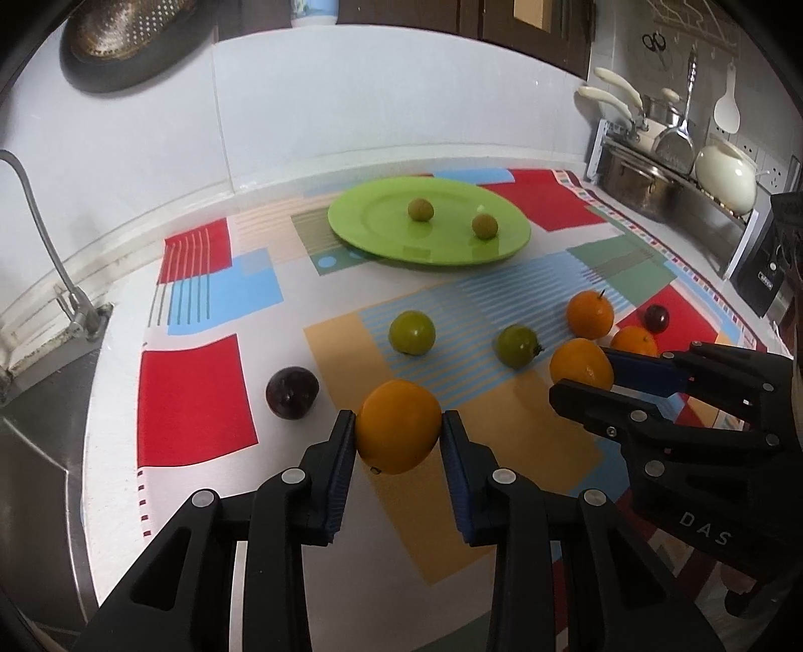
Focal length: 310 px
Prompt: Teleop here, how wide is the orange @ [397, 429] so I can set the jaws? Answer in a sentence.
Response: The orange @ [397, 429] is approximately 0.030 meters in width.

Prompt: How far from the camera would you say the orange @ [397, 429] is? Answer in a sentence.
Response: The depth at the orange @ [397, 429] is 0.103 meters.

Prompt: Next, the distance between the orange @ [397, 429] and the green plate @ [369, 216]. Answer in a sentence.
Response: The Euclidean distance from the orange @ [397, 429] to the green plate @ [369, 216] measures 0.274 meters.

